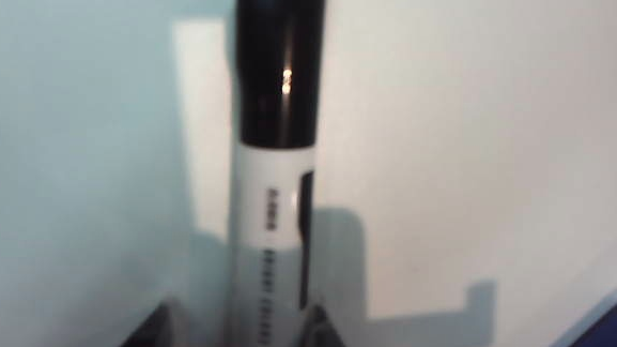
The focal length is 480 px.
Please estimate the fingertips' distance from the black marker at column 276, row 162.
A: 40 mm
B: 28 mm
A
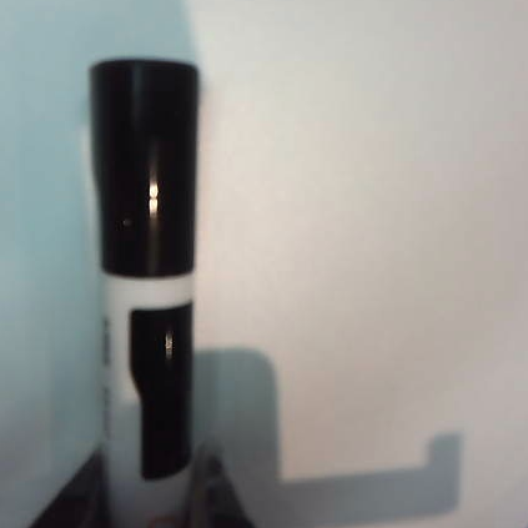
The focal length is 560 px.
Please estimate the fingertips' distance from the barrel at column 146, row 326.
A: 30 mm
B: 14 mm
A
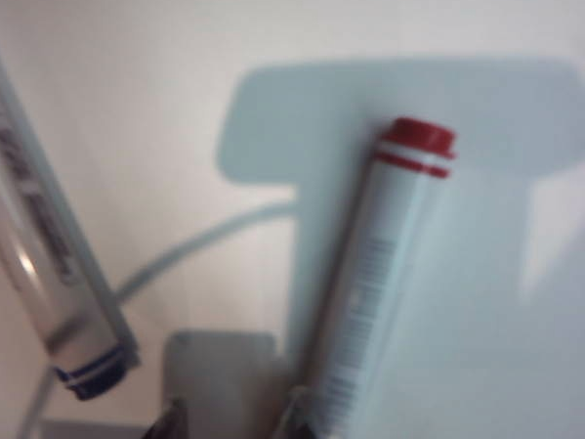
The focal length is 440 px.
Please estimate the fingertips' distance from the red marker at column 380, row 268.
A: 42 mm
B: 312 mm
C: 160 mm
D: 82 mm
A
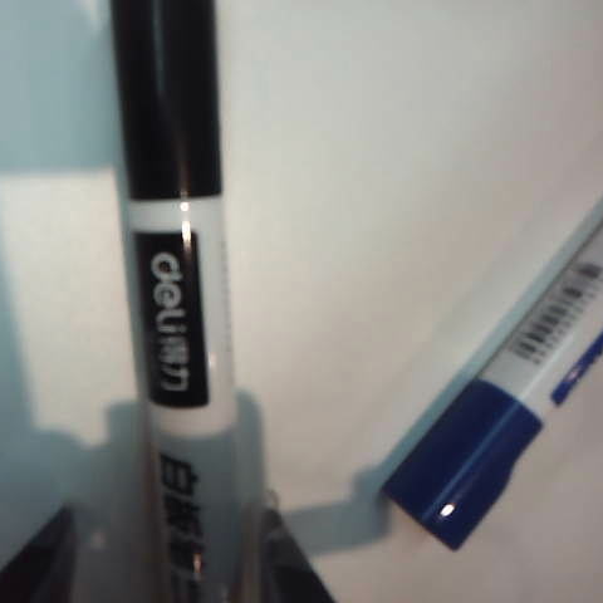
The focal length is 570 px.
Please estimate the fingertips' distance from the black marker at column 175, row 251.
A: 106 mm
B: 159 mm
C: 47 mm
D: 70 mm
C
